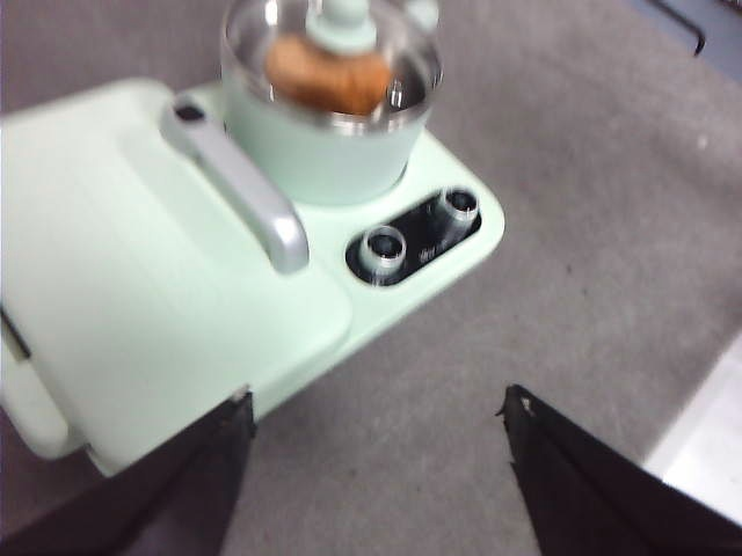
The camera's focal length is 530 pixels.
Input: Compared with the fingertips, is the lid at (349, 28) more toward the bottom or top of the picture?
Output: top
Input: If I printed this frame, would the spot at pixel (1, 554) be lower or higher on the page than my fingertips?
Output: lower
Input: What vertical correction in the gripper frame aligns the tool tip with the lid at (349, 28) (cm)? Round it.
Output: 10 cm up
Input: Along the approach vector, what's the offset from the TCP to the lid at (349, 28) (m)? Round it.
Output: about 0.29 m
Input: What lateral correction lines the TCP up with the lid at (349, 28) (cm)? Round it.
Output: 2 cm to the left
